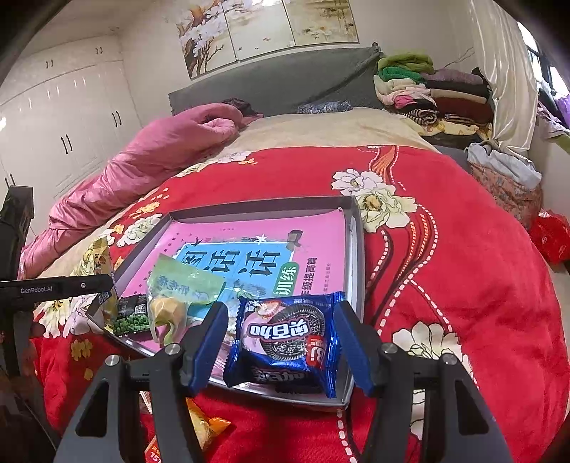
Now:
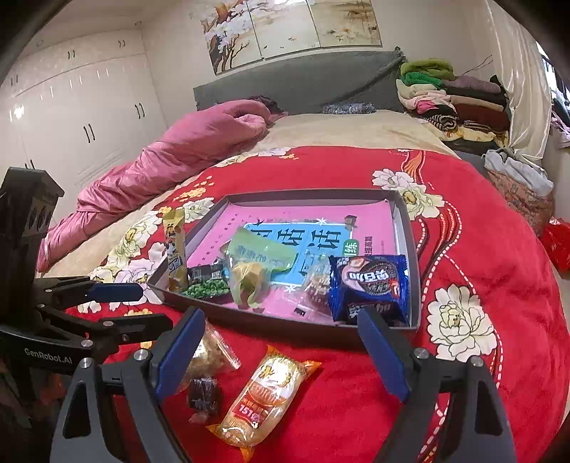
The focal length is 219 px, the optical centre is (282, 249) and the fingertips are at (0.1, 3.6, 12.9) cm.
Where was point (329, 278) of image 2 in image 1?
[235, 326]
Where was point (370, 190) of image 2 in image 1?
[324, 197]
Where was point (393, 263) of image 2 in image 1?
[321, 309]
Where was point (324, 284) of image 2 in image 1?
[231, 332]
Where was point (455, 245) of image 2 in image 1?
[427, 265]
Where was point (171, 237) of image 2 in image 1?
[97, 269]
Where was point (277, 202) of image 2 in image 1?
[219, 217]
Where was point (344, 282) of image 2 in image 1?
[242, 340]
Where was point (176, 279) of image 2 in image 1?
[106, 311]
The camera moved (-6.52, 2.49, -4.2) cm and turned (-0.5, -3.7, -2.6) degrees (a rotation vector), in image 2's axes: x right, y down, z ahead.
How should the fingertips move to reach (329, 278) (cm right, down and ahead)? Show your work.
Same point in image 1: (235, 326)
Lens distortion: small
Without the rotation = (235, 326) rotated by (0.5, 3.7, 2.6) degrees = (246, 321)
Shift in x = 246 − 329 = -83 px
Pixels from centre = 246 − 282 = -36 px
Depth = (focal length × move right − pixels from centre × move ahead) / shift = (219 × (-6.52) − (-36) × (-4.2)) / (-83) = (-1427.88 − 151.2) / (-83) = -1579.08 / (-83) = 19.0 cm
Right of the camera = (x − centre x) × depth / focal length = (329 − 282) × 19.0 / 219 = 4.1 cm
Down from the camera = (y − centre y) × depth / focal length = (278 − 249) × 19.0 / 219 = 2.5 cm
From the fingertips = (right, down, depth) − fingertips = (4.1, 2.5, 19.0) − (0.1, 3.6, 12.9) = (4.0, -1.1, 6.1) cm
Between the fingers? no
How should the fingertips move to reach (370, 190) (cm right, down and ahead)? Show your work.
Same point in image 1: (324, 197)
Lens distortion: too large to triangulate
Depth by eye ≈ 30.4 cm
Right of the camera ≈ 13.3 cm
Down from the camera ≈ -9.0 cm
From the fingertips = (right, down, depth) − fingertips = (13.3, -9.0, 30.4) − (0.1, 3.6, 12.9) = (13.2, -12.6, 17.5) cm
Between the fingers? no
